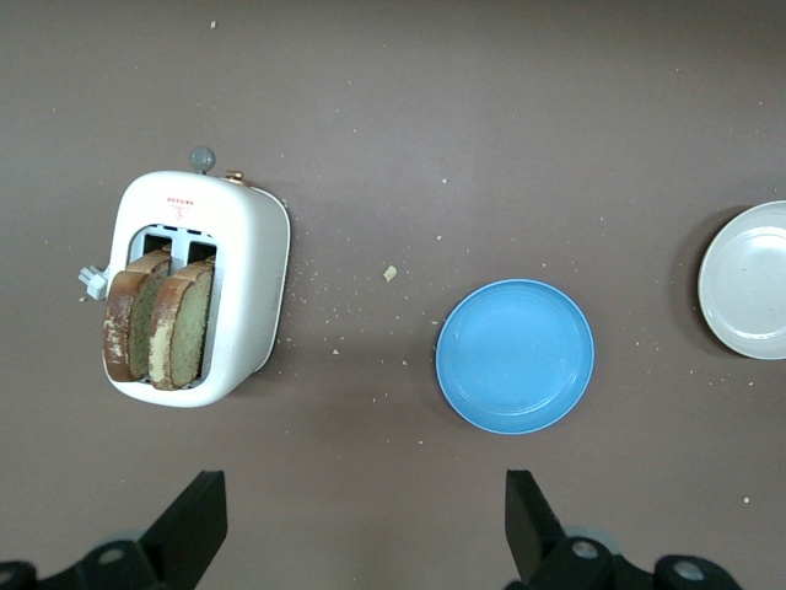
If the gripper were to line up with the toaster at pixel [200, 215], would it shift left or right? Easy: left.
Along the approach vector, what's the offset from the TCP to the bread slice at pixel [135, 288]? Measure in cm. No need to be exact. Still 23 cm.
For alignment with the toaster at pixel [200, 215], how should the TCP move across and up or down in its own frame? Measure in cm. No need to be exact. Shift 17 cm left and 11 cm up.
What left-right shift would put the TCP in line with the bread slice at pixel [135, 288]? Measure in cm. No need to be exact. Probably 20 cm left.
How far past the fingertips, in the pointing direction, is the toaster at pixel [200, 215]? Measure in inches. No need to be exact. Around 11 in to go.
